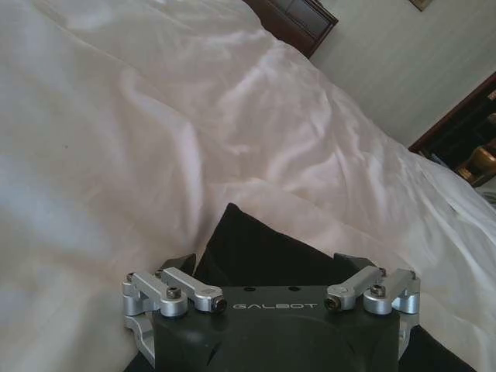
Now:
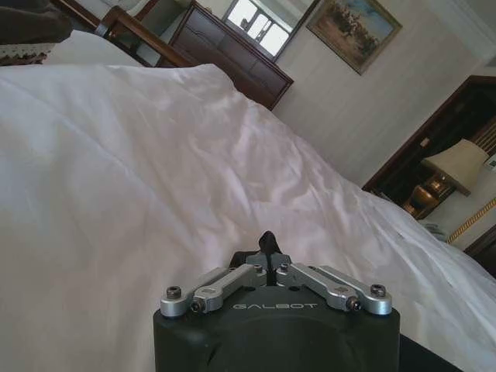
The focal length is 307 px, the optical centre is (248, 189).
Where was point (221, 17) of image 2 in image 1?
out of view
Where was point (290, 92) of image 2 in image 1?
[333, 35]
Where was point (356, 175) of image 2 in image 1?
[403, 133]
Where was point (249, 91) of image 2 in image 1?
[283, 32]
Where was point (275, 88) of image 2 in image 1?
[315, 30]
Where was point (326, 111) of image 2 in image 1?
[375, 57]
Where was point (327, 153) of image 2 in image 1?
[372, 106]
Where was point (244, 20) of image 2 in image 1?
out of view
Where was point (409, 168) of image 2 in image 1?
[470, 126]
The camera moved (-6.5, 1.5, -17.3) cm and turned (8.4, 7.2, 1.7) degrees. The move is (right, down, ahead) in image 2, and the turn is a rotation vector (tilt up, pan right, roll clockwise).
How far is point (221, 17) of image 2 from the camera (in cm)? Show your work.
Same point in image 1: out of view, so can't triangulate
Depth by eye ≈ 308.5 cm
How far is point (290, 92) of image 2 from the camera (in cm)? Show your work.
Same point in image 1: (333, 35)
Lens distortion: small
With the camera's turn undone = (333, 35) rotated by (-8.4, -7.2, -1.7) degrees = (285, 89)
Shift in x = 285 - 290 = -5 px, too small to triangulate
Depth by eye ≈ 342.4 cm
